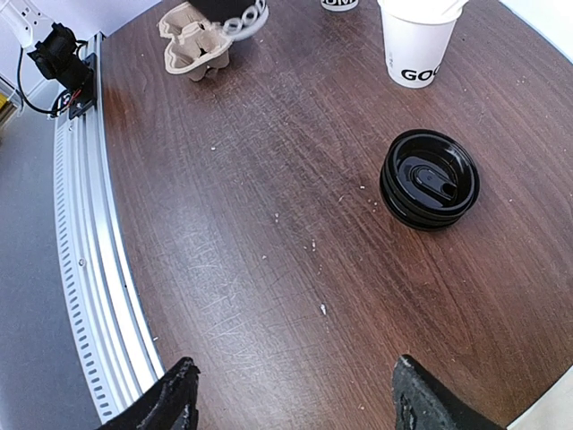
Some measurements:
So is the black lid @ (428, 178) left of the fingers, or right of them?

right

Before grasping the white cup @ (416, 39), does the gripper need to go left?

no

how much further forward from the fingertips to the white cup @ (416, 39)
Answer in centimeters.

23.5 cm

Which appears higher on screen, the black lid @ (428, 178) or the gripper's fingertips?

the black lid @ (428, 178)

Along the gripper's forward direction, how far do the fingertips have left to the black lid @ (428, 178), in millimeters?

183 mm

